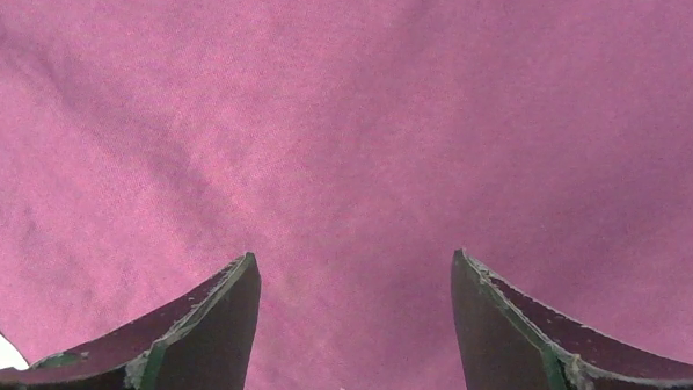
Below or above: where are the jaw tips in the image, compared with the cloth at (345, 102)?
Below.

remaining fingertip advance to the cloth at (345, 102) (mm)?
About 75 mm.

